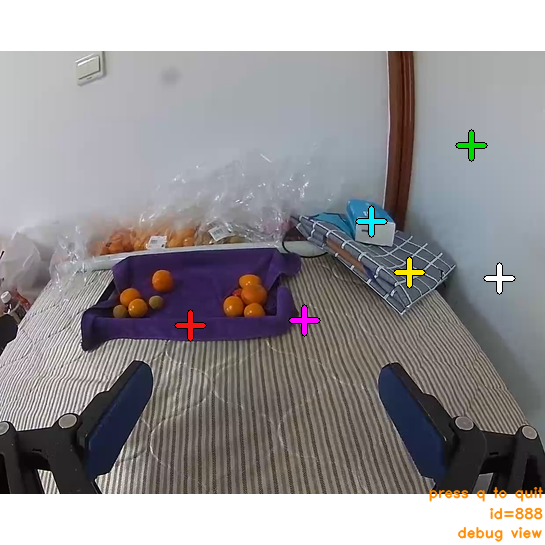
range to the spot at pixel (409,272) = 0.48 m.
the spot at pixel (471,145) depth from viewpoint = 0.40 m.
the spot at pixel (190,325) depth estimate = 0.37 m.
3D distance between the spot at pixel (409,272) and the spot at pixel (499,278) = 0.19 m.
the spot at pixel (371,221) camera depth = 0.53 m.
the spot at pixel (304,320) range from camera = 0.42 m.
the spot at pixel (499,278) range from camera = 0.38 m.
